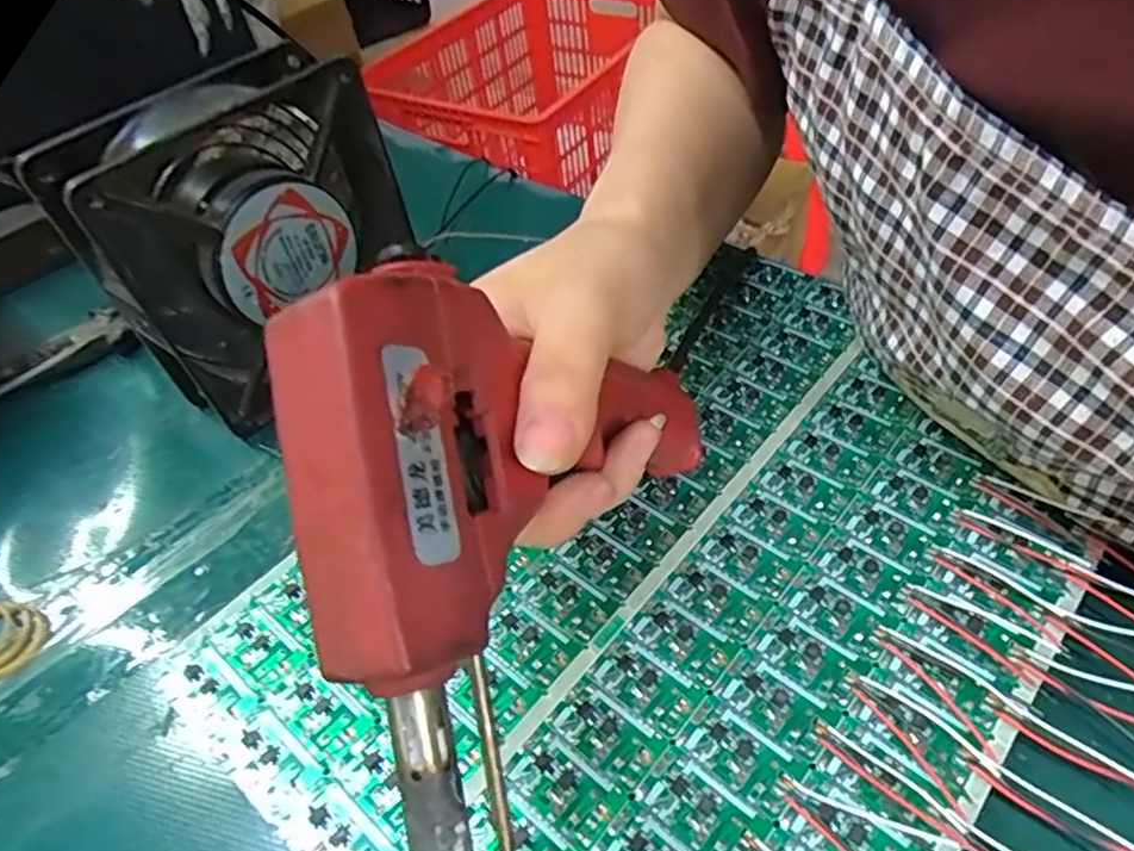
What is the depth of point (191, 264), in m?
0.277
